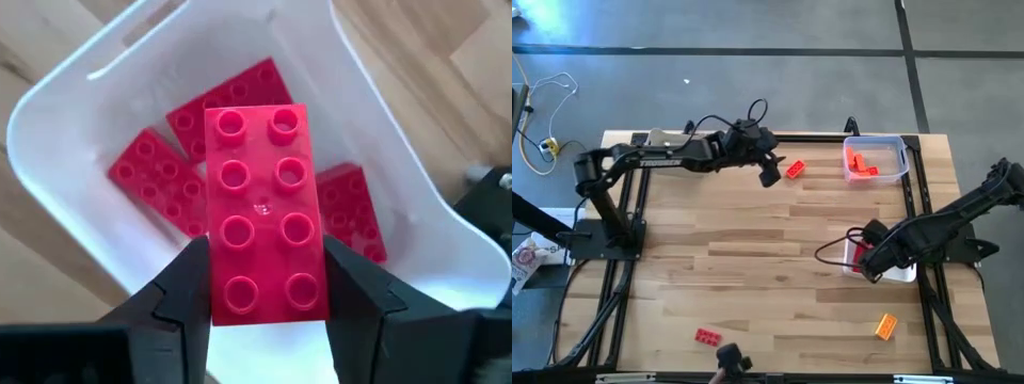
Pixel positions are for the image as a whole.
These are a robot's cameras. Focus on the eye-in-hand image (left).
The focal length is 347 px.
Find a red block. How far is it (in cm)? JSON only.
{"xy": [261, 215], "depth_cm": 9.6}
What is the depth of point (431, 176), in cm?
23.0
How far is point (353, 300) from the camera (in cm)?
7.2
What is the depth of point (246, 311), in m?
0.09
